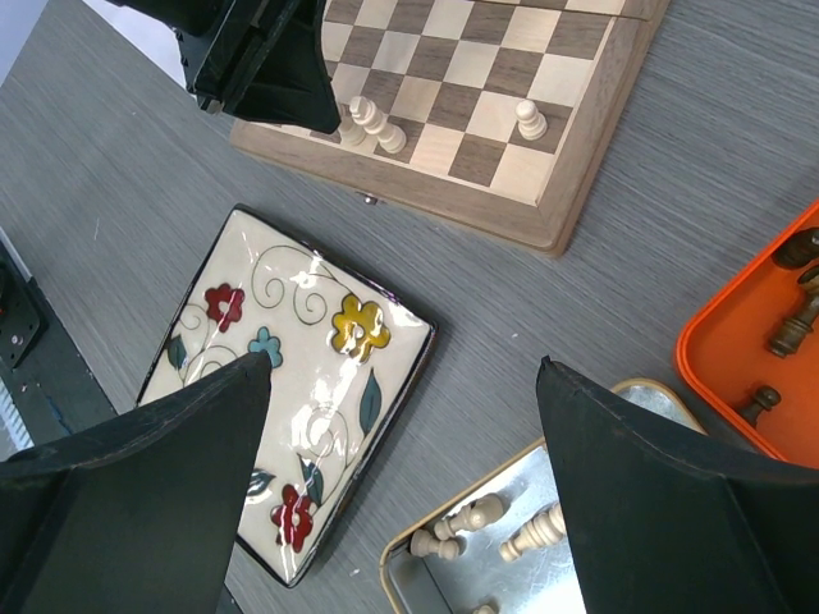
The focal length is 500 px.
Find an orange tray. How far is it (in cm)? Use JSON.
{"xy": [723, 357], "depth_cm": 26.4}
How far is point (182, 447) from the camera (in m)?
0.09
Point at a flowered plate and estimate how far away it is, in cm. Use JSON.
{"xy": [346, 346], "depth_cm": 35.4}
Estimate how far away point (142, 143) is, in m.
0.50
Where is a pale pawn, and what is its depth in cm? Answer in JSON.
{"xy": [481, 512], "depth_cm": 28.1}
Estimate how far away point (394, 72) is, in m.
0.35
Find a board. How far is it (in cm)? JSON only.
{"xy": [448, 67], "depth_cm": 33.5}
